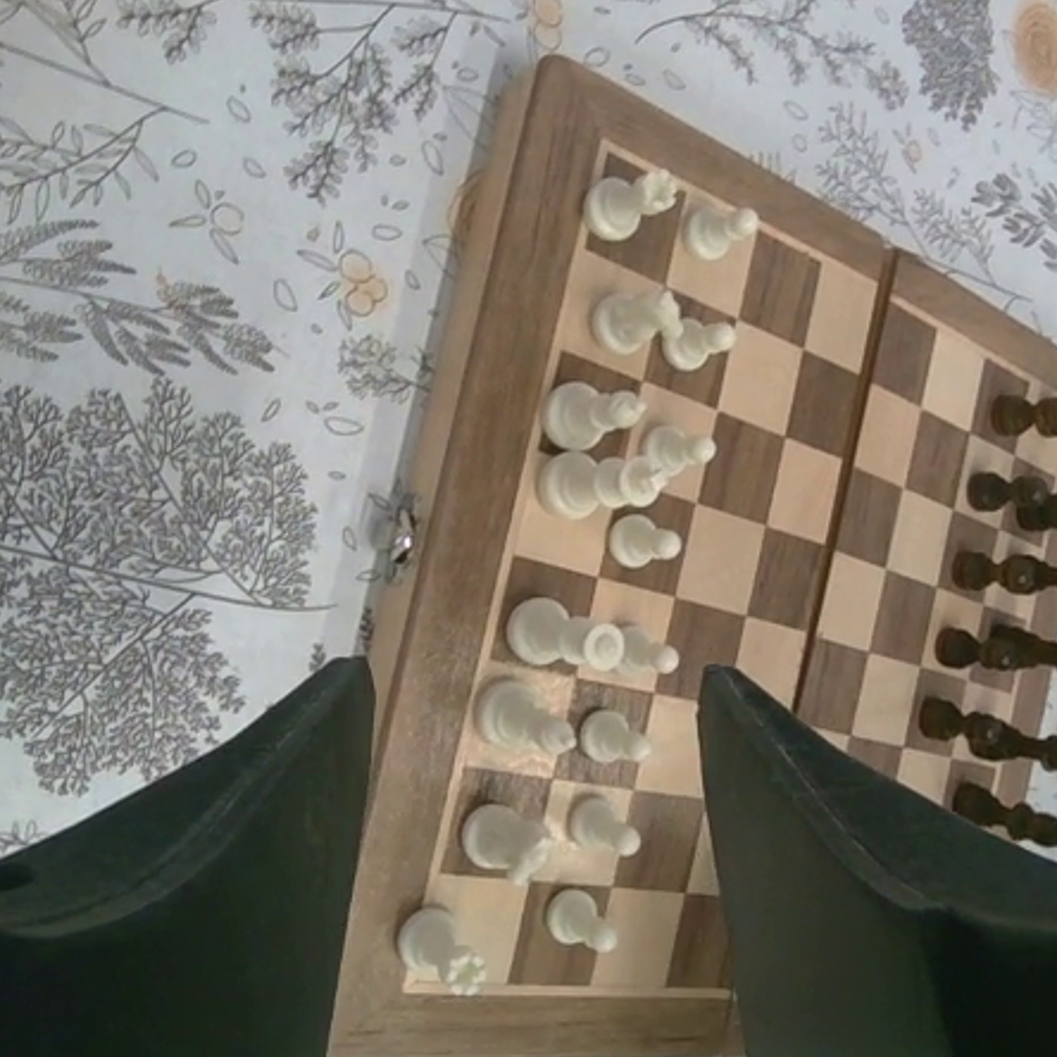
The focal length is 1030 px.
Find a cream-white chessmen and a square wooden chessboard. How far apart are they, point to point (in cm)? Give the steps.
Cream-white chessmen: at (622, 201), depth ≈ 29.0 cm
Square wooden chessboard: at (827, 522), depth ≈ 35.3 cm
Difference in the image plane ≈ 11.6 cm
Depth difference = 35.3 − 29.0 = 6.3 cm
Total distance = √(difference in the image plane² + depth difference²) = √(11.6² + 6.3²) = 13.2 cm
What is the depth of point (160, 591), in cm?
26.7
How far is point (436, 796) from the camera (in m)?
0.283
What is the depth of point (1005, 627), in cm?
40.5
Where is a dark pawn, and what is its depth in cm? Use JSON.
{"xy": [993, 491], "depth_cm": 38.6}
